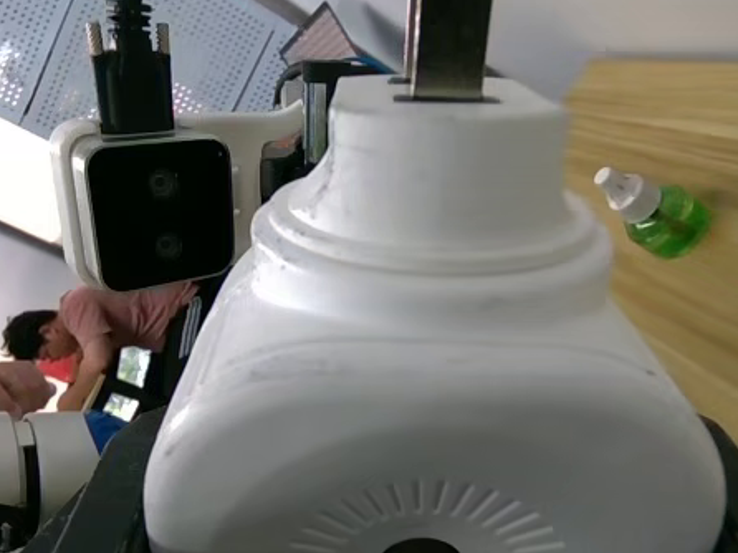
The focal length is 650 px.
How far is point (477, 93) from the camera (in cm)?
6.6
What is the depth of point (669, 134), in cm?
53.6
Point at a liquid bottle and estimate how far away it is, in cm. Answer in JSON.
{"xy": [666, 219], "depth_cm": 46.0}
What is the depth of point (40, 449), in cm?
32.2
